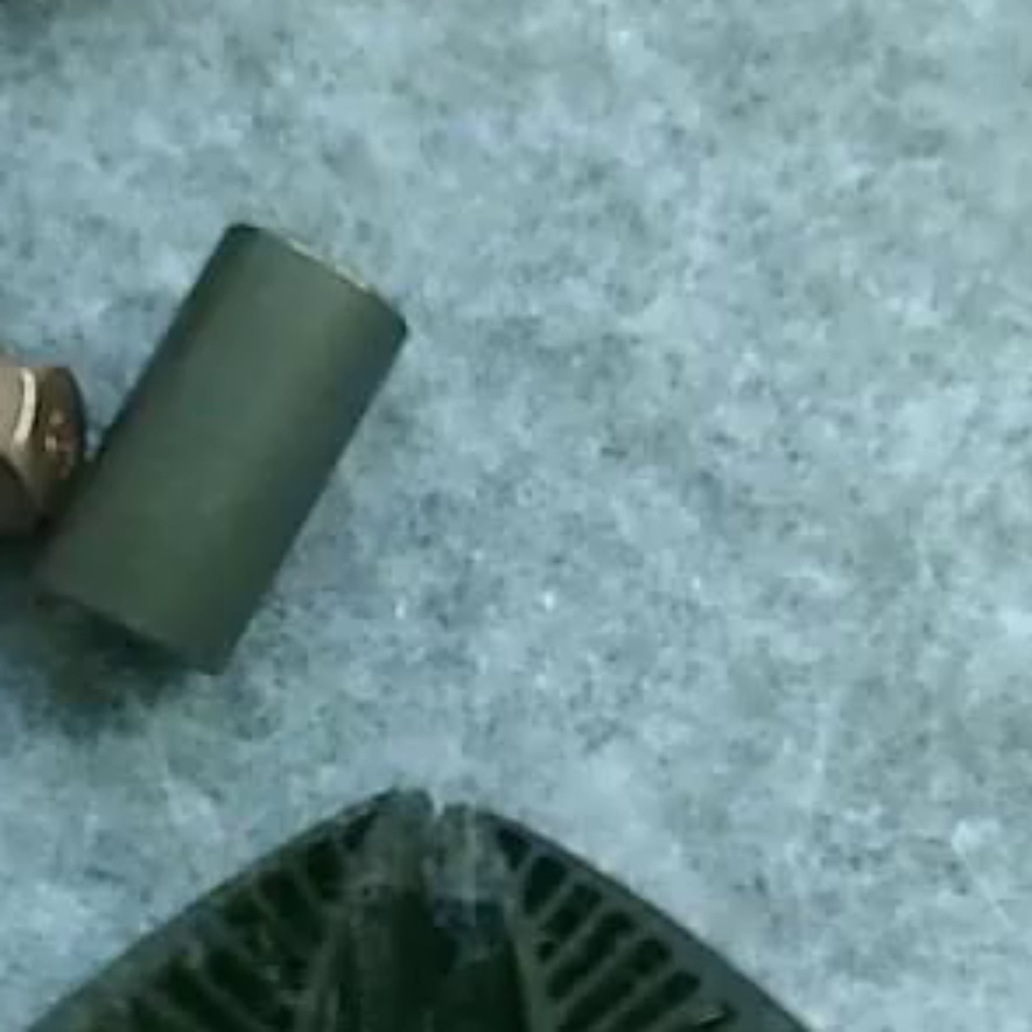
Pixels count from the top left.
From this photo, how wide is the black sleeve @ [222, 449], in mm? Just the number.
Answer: 17
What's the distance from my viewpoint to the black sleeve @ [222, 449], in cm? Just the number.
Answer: 12.4
